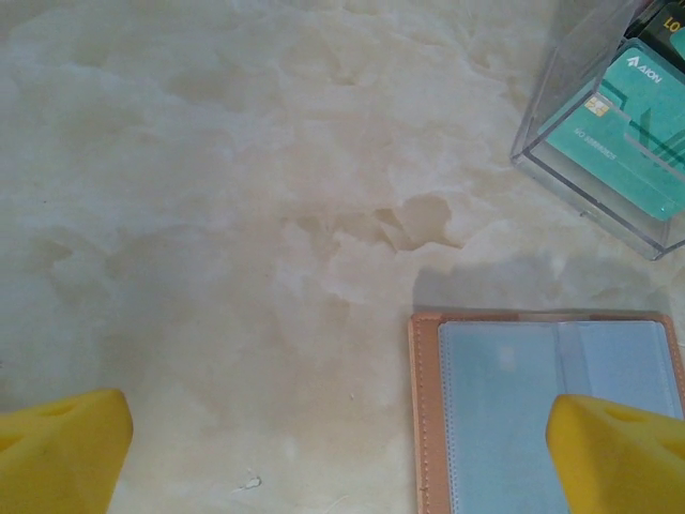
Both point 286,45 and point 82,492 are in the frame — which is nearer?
point 82,492

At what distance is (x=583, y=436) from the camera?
0.081m

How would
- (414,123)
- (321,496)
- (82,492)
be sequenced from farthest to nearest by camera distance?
(414,123), (321,496), (82,492)

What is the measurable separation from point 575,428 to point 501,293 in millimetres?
123

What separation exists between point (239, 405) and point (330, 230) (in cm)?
7.9

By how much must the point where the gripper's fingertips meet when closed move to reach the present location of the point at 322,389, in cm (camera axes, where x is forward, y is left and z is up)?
(7.3, 0.6, -1.7)

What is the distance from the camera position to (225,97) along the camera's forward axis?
0.183 meters

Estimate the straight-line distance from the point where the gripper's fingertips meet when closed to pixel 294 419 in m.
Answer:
0.074

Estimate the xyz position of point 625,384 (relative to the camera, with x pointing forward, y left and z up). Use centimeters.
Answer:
(19.7, -13.7, -5.9)

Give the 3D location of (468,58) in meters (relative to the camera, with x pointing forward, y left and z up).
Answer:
(0.232, -0.074, 0.112)

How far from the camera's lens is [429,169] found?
20.6 centimetres

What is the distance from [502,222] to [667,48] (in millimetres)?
113

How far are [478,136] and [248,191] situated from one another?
0.413 feet

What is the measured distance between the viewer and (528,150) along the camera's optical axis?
0.219 metres

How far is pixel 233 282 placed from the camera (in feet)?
0.544

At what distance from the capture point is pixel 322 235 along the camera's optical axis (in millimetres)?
182

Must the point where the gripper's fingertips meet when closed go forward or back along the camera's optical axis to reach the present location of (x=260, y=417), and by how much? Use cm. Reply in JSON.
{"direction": "forward", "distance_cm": 6.3}

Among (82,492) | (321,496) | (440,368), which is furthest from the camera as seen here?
(440,368)

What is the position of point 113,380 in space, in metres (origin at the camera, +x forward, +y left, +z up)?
(0.146, 0.077, -0.042)

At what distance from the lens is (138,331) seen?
152 millimetres

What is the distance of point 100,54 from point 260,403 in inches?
6.10

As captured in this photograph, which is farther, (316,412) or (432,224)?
(432,224)

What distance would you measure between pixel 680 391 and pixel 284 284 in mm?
216

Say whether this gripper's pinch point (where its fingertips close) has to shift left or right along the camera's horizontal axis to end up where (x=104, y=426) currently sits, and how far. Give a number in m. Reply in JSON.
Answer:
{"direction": "left", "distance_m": 0.048}

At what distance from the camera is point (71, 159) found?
0.158 m

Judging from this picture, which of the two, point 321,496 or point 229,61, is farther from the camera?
point 229,61

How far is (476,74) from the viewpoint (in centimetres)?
23.1
